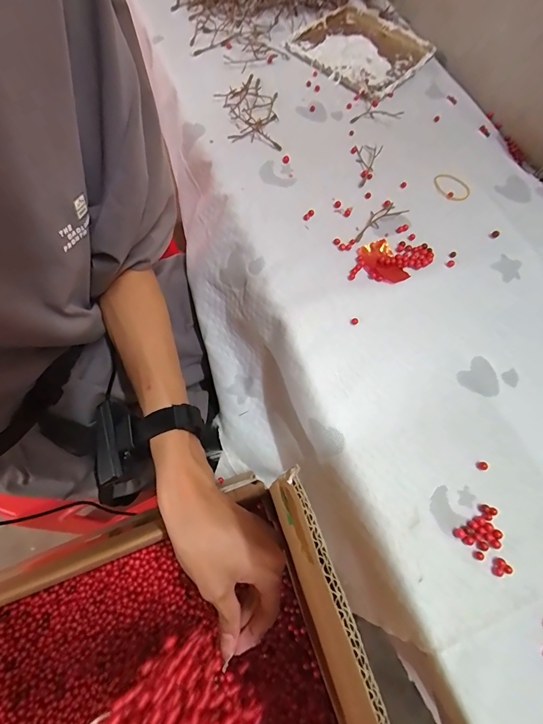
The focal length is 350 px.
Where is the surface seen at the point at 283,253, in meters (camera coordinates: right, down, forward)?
(0.014, -0.124, 0.400)

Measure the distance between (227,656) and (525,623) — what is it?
0.826 feet

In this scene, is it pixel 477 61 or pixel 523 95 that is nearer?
pixel 523 95

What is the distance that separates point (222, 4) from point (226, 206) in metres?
0.44

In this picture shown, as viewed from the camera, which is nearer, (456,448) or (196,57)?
(456,448)

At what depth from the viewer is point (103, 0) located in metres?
0.20

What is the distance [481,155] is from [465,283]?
0.769 feet

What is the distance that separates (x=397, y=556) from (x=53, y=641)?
406mm

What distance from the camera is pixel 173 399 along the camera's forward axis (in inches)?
12.35

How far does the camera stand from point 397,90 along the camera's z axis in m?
0.56

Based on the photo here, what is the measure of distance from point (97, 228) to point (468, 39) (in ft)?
2.26

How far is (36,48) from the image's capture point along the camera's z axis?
177 millimetres

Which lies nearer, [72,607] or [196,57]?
[72,607]

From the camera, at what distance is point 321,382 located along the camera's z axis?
35.1 cm

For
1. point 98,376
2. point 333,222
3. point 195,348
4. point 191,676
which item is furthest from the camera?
point 195,348

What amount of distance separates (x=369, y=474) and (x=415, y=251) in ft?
0.89

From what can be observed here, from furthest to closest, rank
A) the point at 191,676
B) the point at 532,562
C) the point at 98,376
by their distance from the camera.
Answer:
1. the point at 98,376
2. the point at 532,562
3. the point at 191,676

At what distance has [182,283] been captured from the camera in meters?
0.49

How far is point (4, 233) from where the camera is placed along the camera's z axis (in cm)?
20.6

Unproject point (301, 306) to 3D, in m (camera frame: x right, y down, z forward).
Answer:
(0.032, -0.059, 0.373)

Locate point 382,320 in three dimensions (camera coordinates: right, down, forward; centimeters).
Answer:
(12.1, -4.6, 38.1)

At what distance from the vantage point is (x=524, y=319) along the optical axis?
1.332 ft

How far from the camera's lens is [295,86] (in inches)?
21.39
